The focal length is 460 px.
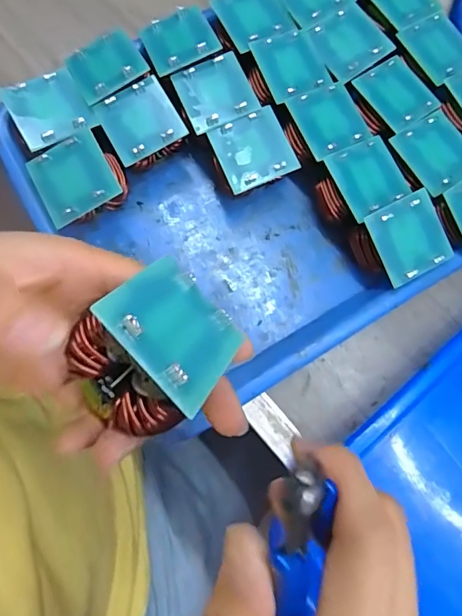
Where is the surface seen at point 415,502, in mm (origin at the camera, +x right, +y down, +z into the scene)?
(112, 112, 300)

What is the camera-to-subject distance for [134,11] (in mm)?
331

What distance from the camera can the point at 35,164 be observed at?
27.1cm

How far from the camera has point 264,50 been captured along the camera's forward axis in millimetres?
280

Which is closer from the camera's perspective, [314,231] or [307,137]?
[307,137]

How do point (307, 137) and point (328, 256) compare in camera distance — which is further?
point (328, 256)

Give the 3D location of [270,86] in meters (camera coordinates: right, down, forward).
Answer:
(0.027, -0.147, 0.281)

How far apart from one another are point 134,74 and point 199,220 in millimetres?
104

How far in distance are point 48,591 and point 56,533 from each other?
0.088 ft

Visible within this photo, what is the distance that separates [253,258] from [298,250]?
0.105 ft

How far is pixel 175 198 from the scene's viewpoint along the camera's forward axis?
0.317 meters

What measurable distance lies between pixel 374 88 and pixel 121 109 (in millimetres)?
167

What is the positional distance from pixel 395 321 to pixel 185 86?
0.212 m

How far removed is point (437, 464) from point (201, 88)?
279mm

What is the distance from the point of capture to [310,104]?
0.916 feet

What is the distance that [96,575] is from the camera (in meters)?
0.322

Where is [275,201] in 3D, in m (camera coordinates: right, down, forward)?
(0.032, -0.078, 0.318)

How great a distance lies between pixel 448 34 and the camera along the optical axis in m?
0.291

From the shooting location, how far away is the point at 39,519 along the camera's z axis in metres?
0.290

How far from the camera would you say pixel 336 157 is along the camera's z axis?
27.4 centimetres
